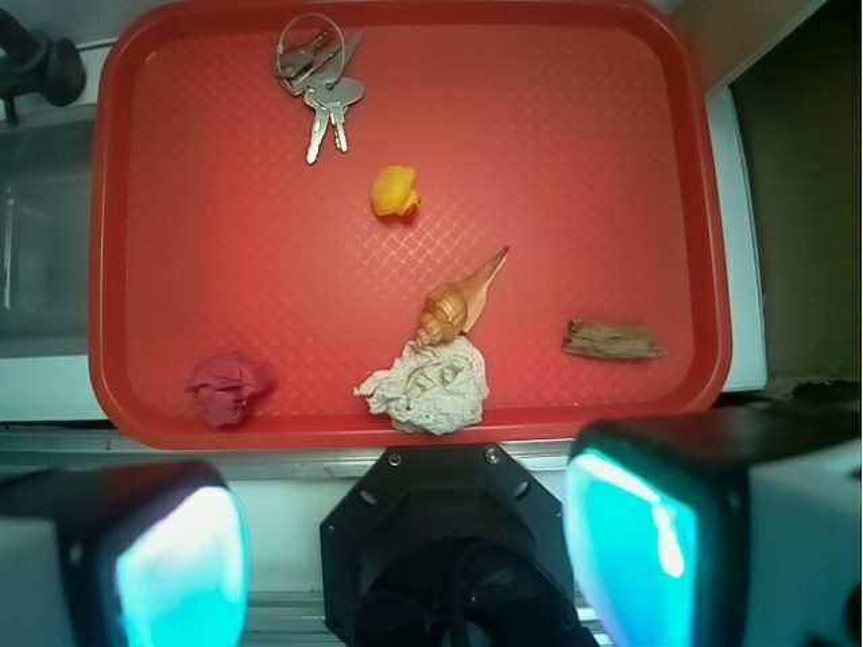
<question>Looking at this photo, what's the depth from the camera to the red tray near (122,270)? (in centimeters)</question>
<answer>Roughly 27.6cm from the viewpoint.</answer>
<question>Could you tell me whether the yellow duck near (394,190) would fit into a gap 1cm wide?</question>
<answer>No</answer>
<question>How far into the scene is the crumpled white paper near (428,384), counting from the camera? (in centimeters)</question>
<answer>The depth is 24.6cm.</answer>
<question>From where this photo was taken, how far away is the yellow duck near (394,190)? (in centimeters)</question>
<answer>26.8cm.</answer>
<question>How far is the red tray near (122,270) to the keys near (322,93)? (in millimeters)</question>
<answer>~173mm</answer>
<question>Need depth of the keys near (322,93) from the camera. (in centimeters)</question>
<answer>28.6cm.</answer>
